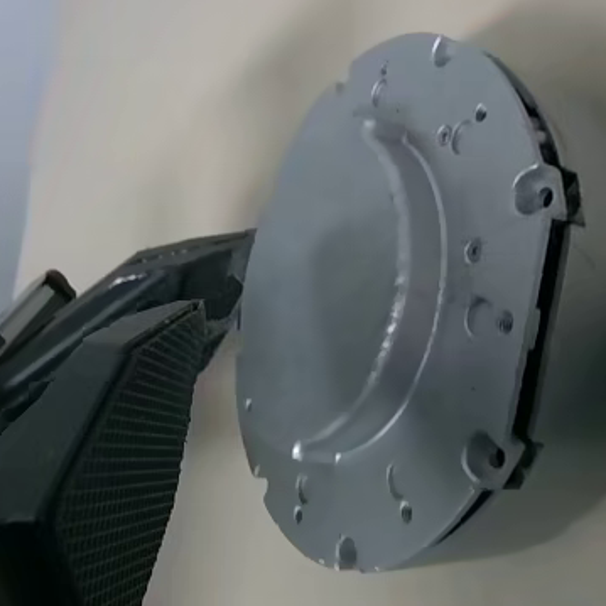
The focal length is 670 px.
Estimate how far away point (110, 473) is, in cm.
6.8
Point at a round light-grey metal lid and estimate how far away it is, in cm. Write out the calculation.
Position in the image: (389, 314)
Edges: (350, 567), (440, 38)
Apparent size = √((440 − 350)² + (567 − 38)²) = 537 px
Actual size ≈ 8.2 cm
Distance from the camera = focal length × actual size ÷ apparent size = 670 × 8.2 ÷ 537 = 10.2 cm
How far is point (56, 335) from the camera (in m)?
0.150
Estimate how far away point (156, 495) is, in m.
0.081
